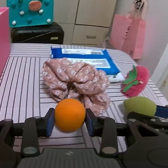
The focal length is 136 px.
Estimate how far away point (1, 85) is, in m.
0.221
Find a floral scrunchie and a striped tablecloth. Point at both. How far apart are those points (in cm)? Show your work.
Floral scrunchie: at (76, 80), depth ≈ 18.4 cm
Striped tablecloth: at (20, 86), depth ≈ 22.9 cm
Difference in the image plane ≈ 9.7 cm
Depth difference = 22.9 - 18.4 = 4.5 cm
Distance = sqrt(difference in the image plane^2 + depth difference^2) = sqrt(9.7^2 + 4.5^2) = 10.7 cm
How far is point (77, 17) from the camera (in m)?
1.055
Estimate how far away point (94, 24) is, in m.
1.131
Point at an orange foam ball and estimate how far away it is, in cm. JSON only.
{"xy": [69, 115], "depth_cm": 12.2}
